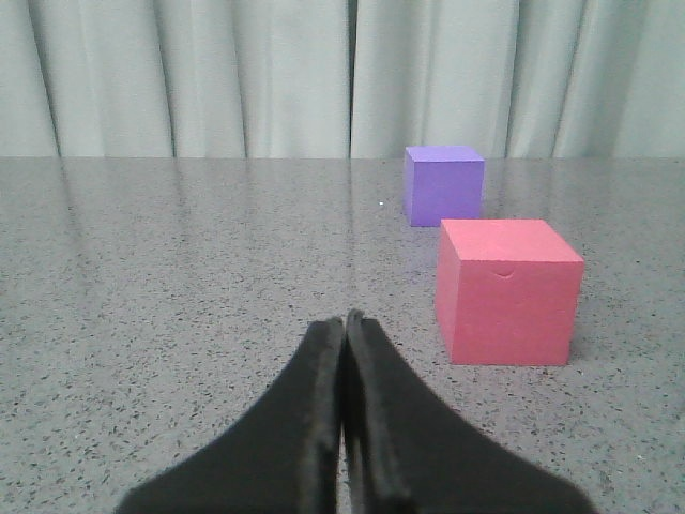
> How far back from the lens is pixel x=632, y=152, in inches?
29 inches
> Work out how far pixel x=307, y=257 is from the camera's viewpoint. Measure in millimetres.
408 millimetres
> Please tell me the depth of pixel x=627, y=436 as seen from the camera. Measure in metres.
0.23 metres
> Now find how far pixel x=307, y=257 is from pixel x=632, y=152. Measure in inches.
22 inches
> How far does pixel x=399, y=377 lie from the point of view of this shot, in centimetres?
9 centimetres
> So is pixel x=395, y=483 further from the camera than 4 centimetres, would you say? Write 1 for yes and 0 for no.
1
